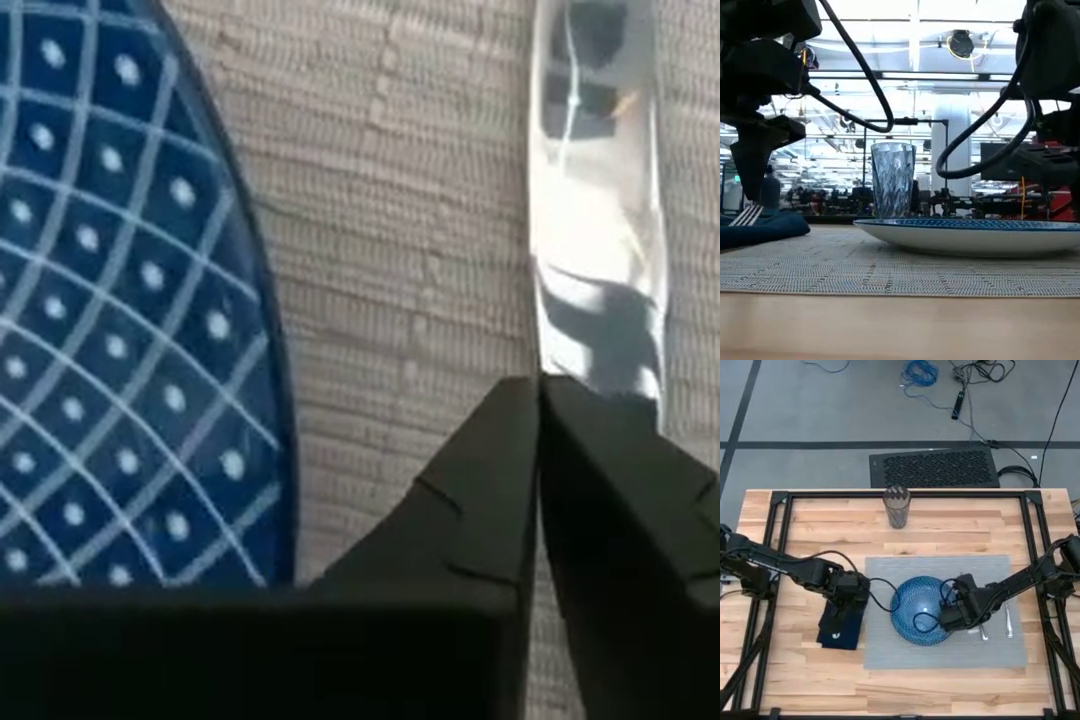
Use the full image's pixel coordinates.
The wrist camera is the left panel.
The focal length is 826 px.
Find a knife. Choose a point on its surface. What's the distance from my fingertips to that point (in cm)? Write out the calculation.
Where the fingertips would meet: pixel (528, 408), depth ≈ 10.9 cm
Knife: pixel (599, 137), depth ≈ 12.3 cm
Ahead = object depth - fingertip depth = 12.3 - 10.9 = 1.4 cm
Right of the fingertips ≈ 1.2 cm
Down from the fingertips ≈ -3.8 cm
Distance = sqrt(ahead^2 + right^2 + down^2) = sqrt(1.4^2 + 1.2^2 + (-3.8)^2) = 4.2 cm
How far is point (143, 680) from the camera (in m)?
0.035
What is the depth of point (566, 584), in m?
0.088
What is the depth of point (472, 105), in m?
0.123
